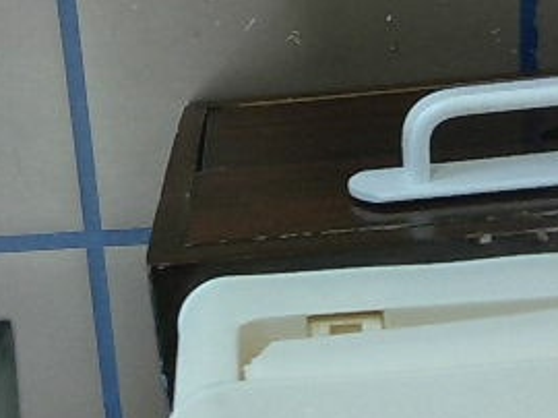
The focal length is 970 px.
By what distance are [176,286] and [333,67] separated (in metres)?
0.223

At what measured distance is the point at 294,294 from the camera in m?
0.296

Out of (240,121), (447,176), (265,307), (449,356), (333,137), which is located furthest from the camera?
(240,121)

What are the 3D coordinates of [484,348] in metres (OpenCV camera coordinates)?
(0.054, 0.036, 0.265)

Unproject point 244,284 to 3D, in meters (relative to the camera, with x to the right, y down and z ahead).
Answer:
(-0.011, 0.023, 0.305)

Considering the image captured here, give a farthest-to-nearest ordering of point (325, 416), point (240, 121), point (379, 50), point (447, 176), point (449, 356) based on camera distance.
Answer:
point (379, 50)
point (240, 121)
point (447, 176)
point (449, 356)
point (325, 416)

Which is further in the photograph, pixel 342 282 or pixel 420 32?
pixel 420 32

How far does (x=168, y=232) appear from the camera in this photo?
337 mm

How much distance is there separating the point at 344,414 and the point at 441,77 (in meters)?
0.302

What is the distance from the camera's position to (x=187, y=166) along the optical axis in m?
0.404

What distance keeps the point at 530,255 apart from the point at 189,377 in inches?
4.49

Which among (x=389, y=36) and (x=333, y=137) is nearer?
(x=333, y=137)

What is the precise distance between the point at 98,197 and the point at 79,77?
68 millimetres

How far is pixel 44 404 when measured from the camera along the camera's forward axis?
570mm

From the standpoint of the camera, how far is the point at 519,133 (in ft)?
1.325

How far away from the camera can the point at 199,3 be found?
19.33 inches

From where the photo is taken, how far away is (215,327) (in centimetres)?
28.6

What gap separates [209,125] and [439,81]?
0.416 feet

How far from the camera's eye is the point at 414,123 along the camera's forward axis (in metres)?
0.341

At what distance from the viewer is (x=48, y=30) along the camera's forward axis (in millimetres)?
494

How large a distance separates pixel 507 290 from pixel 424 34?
0.782 ft

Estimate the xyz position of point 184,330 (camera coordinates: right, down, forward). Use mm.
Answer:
(-28, 36, 296)

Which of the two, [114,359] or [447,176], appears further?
[114,359]
